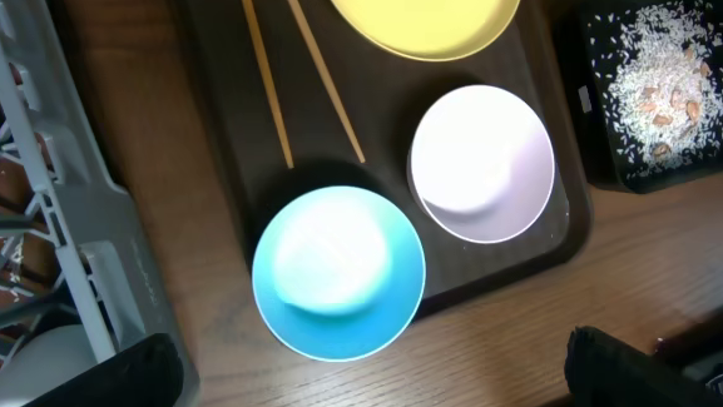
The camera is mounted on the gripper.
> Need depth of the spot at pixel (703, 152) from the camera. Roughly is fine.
41 cm
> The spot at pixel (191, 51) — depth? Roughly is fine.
31 cm
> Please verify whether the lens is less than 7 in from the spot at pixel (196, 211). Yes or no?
no
